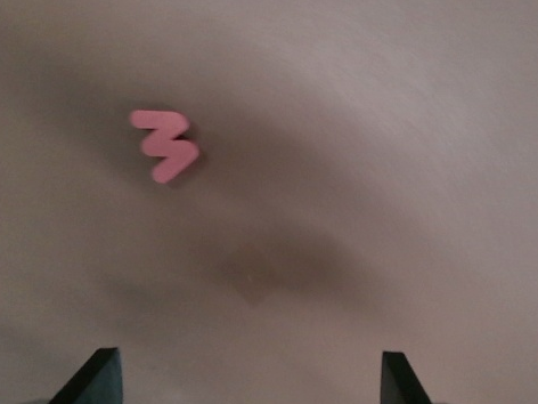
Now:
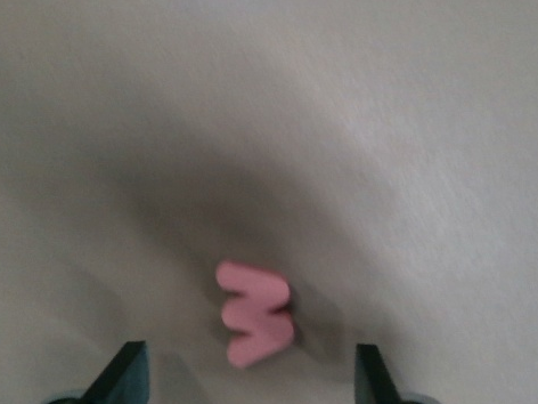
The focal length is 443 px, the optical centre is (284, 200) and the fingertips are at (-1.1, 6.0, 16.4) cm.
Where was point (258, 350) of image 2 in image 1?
[173, 169]
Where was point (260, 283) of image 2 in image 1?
[164, 119]
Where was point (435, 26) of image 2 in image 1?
out of view
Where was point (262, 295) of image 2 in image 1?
[167, 127]
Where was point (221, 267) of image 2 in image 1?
[134, 114]
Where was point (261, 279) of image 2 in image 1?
[164, 116]
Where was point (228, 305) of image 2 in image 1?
[144, 140]
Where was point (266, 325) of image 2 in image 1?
[175, 149]
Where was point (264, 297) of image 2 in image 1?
[169, 128]
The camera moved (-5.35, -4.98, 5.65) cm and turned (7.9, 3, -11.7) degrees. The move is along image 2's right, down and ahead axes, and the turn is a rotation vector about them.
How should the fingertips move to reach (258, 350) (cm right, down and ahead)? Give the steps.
Same point in image 1: (173, 169)
Lens distortion: small
Without the rotation = (173, 169) rotated by (-7.9, -3, 11.7) degrees = (151, 205)
Shift in y = 205 − 350 = -145 px
Pixels from centre = 205 − 200 = 5 px
Depth = (focal length × move down − pixels from centre × move ahead) ÷ shift = (443 × (-4.98) − 5 × 5.65) ÷ (-145) = (-2206.14 − 28.25) ÷ (-145) = -2234.39 ÷ (-145) = 15.4 cm
Right of the camera = (x − centre x) × depth ÷ focal length = (258 − 284) × 15.4 ÷ 443 = -0.9 cm
Down from the camera = (y − centre y) × depth ÷ focal length = (350 − 200) × 15.4 ÷ 443 = 5.2 cm
From the fingertips = (right, down, depth) − fingertips = (-0.9, 5.2, 15.4) − (-1.1, 6.0, 16.4) = (0.2, -0.8, -1.0) cm
Would the fingertips close on that exact spot? yes
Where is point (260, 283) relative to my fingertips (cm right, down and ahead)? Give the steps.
Same point in image 1: (164, 119)
Lens distortion: small
Without the rotation = (164, 119) rotated by (-7.9, -3, 11.7) degrees = (154, 155)
Shift in y = 155 − 283 = -128 px
Pixels from centre = 155 − 200 = -45 px
Depth = (focal length × move down − pixels from centre × move ahead) ÷ shift = (443 × (-4.98) − (-45) × 5.65) ÷ (-128) = (-2206.14 − (-254.25)) ÷ (-128) = -1951.89 ÷ (-128) = 15.2 cm
Right of the camera = (x − centre x) × depth ÷ focal length = (260 − 284) × 15.2 ÷ 443 = -0.8 cm
Down from the camera = (y − centre y) × depth ÷ focal length = (283 − 200) × 15.2 ÷ 443 = 2.8 cm
From the fingertips = (right, down, depth) − fingertips = (-0.8, 2.8, 15.2) − (-1.1, 6.0, 16.4) = (0.3, -3.2, -1.2) cm
Would the fingertips close on that exact spot? no
